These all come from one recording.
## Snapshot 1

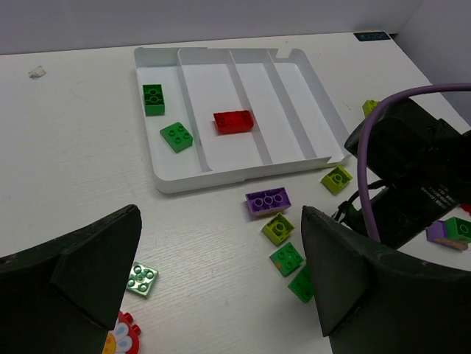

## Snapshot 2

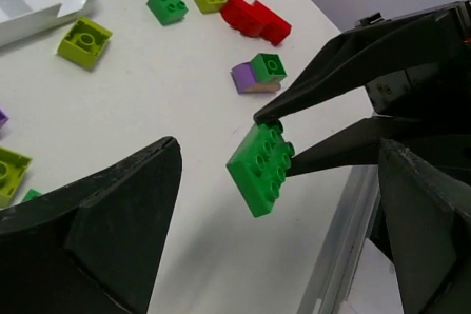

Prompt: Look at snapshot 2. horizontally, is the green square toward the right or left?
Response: left

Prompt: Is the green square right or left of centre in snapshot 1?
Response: left

